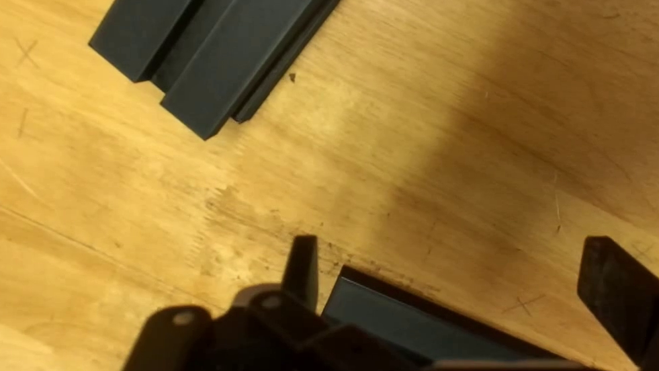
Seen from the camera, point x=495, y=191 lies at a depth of 25 cm.
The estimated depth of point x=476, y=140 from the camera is 24 cm.
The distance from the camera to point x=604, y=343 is 26 cm.
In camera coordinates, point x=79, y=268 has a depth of 30 cm.
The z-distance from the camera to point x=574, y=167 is 24 cm.
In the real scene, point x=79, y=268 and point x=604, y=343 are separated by 30 cm, point to point.
